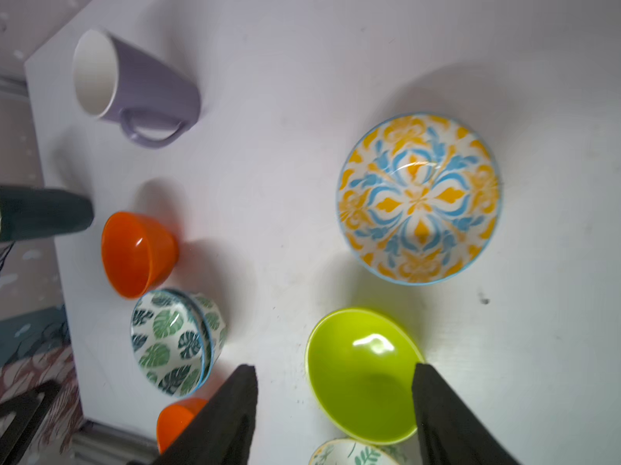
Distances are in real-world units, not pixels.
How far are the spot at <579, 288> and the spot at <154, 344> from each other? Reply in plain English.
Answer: In the real scene, the spot at <579, 288> and the spot at <154, 344> are separated by 0.447 meters, point to point.
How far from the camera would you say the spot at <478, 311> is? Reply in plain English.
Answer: The range from the camera to the spot at <478, 311> is 0.221 meters.
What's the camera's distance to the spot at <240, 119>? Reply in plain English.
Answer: The camera sees the spot at <240, 119> at a depth of 0.328 meters.
